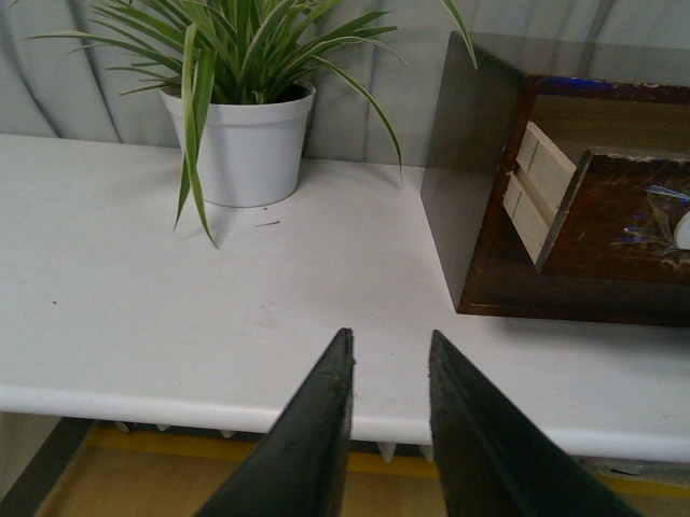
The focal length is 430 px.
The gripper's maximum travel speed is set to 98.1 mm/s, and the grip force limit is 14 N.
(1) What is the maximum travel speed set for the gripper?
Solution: The maximum travel speed is set to 98.1 mm/s.
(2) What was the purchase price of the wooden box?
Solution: The purchase price of the box cannot be determined from the photograph.
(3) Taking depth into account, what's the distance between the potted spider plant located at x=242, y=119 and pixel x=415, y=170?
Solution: About 0.316 metres apart.
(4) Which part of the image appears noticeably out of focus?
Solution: The gripper fingers in the foreground.
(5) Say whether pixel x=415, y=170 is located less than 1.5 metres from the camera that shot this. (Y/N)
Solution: Y
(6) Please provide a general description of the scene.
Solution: A white surface holds a leafy green plant in a white pot and, to the right, a dark wooden box with a drawer that is partly open. A pale grey curtain hangs behind them. Two dark gripper fingers extend into the view from the bottom of the image.
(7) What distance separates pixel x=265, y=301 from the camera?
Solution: The camera is 0.410 metres from pixel x=265, y=301.
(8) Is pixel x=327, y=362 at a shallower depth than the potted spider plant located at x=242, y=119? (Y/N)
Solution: Y
